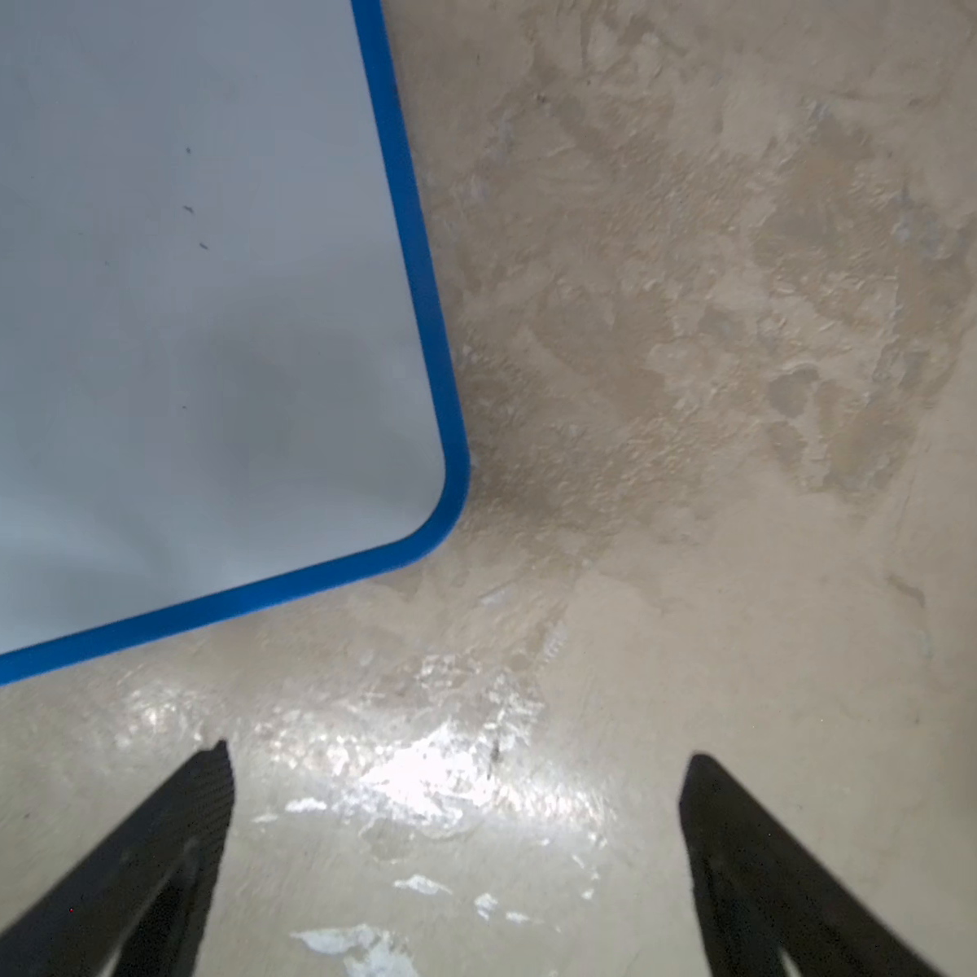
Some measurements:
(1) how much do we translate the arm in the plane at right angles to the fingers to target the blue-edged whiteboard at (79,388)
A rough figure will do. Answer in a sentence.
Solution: The move is 0.07m to the left and 0.05m up.
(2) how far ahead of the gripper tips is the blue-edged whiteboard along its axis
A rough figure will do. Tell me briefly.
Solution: Estimated 0.04m.
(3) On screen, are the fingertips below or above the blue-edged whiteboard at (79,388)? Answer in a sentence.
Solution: In the photo, the fingertips are below the blue-edged whiteboard at (79,388).
